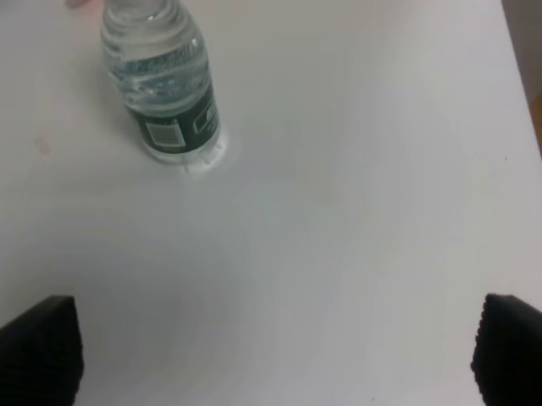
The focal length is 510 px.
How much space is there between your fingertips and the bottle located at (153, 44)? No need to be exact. 20 cm
